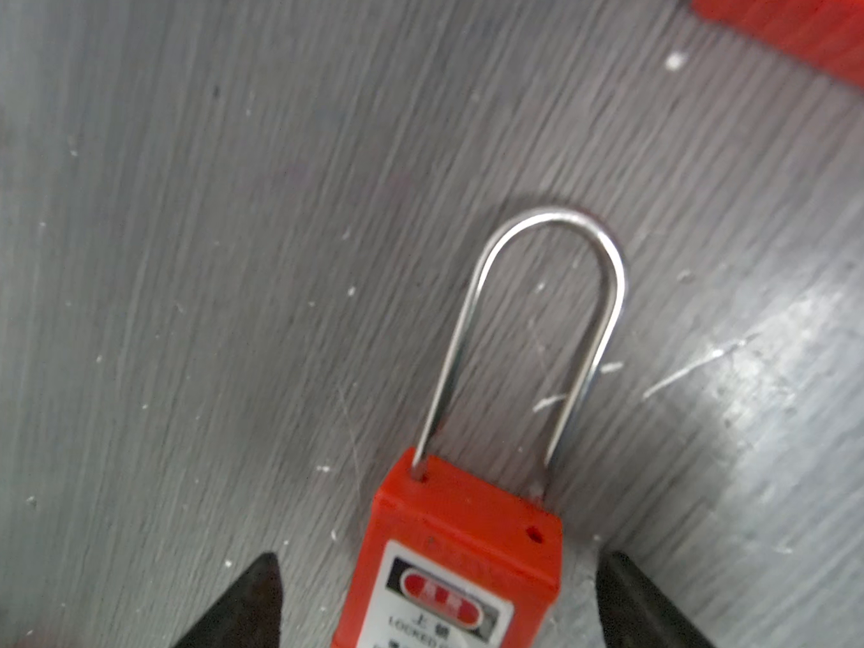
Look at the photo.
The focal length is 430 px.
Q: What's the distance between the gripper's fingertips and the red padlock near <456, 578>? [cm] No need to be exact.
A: 1 cm
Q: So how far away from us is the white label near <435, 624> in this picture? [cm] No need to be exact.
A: 9 cm
